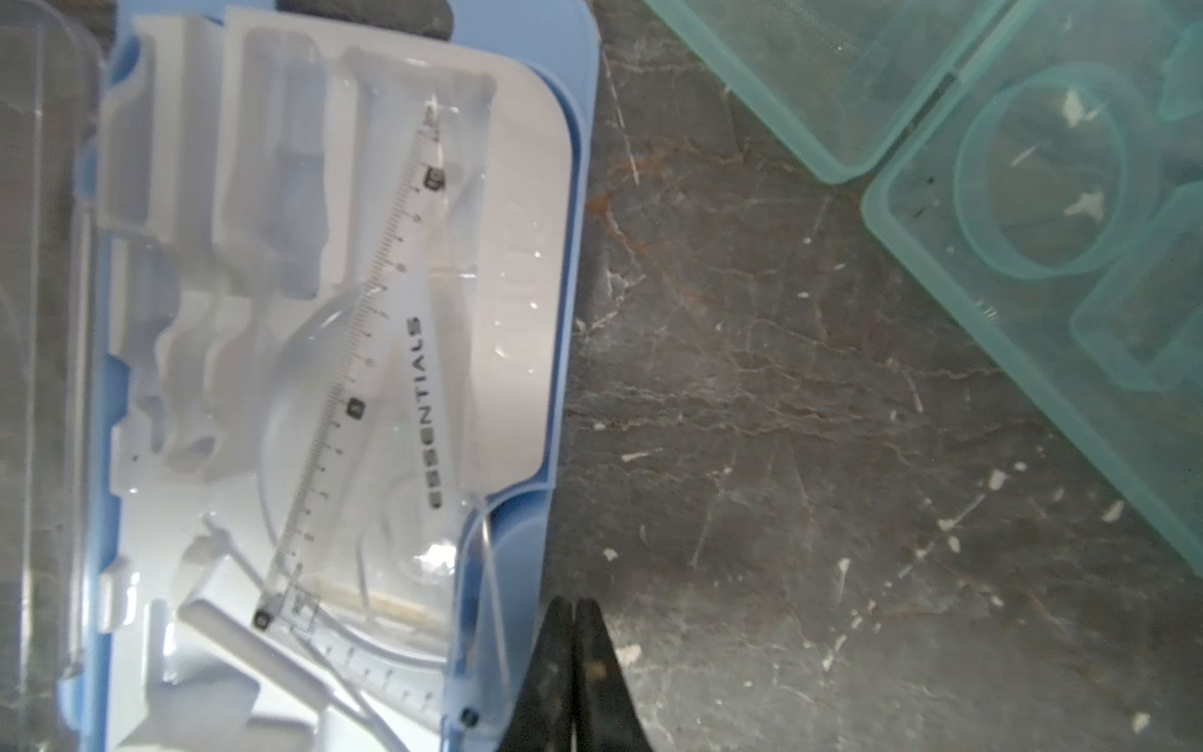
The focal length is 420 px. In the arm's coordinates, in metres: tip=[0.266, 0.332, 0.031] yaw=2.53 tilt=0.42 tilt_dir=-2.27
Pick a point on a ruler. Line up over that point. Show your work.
Ruler: at (390, 351)
Going straight down, the gripper lands at: (579, 573)
Gap right in the picture ≈ -0.040 m
Gap up in the picture ≈ 0.056 m
Picture right, in the arm's axes = (cos(yaw), sin(yaw)) = (cos(2.53), sin(2.53)) = (-0.819, 0.574)
Picture up, in the arm's axes = (-sin(yaw), cos(yaw)) = (-0.574, -0.819)
Move = gap right × picture right + gap up × picture up = -0.040 × (-0.819, 0.574) + 0.056 × (-0.574, -0.819) = (0.001, -0.069) m
Goal = tip + move = (0.266, 0.332) + (0.001, -0.069) = (0.267, 0.263) m
Length of the move = √(0.001² + (-0.069)²) = 0.069 m
Lined up already (within 0.02 m)? 0.069 ≥ 0.02, so no
